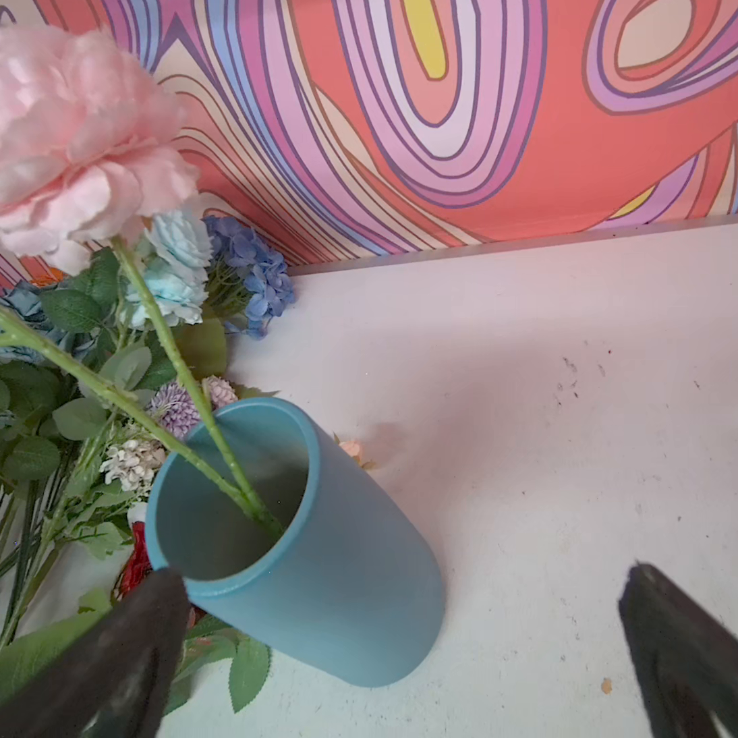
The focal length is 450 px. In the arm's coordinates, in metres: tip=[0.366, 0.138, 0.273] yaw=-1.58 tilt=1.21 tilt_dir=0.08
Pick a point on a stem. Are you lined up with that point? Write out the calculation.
Stem: at (224, 449)
Spot straight below the gripper: (489, 705)
Offset right in the image ≈ -0.084 m
Offset up in the image ≈ 0.065 m
Image right, in the arm's axes = (cos(yaw), sin(yaw)) = (cos(-1.58), sin(-1.58)) = (-0.009, -1.000)
Image up, in the arm's axes = (-sin(yaw), cos(yaw)) = (1.000, -0.009)
Move = offset right · image right + offset up · image up = -0.084 · (-0.009, -1.000) + 0.065 · (1.000, -0.009) = (0.066, 0.083) m
New position = tip + move = (0.366, 0.138) + (0.066, 0.083) = (0.432, 0.221) m
Length of the move = √(0.066² + 0.083²) = 0.106 m
Lined up (within 0.02 m)? 0.106 ≥ 0.02, so no
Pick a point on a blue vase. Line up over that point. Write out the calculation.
Blue vase: at (337, 593)
Spot straight below the gripper: (489, 705)
Offset right in the image ≈ -0.044 m
Offset up in the image ≈ 0.023 m
Image right, in the arm's axes = (cos(yaw), sin(yaw)) = (cos(-1.58), sin(-1.58)) = (-0.009, -1.000)
Image up, in the arm's axes = (-sin(yaw), cos(yaw)) = (1.000, -0.009)
Move = offset right · image right + offset up · image up = -0.044 · (-0.009, -1.000) + 0.023 · (1.000, -0.009) = (0.023, 0.044) m
New position = tip + move = (0.366, 0.138) + (0.023, 0.044) = (0.389, 0.182) m
Length of the move = √(0.023² + 0.044²) = 0.050 m
Lined up to begin with (within 0.02 m)? 0.050 ≥ 0.02, so no
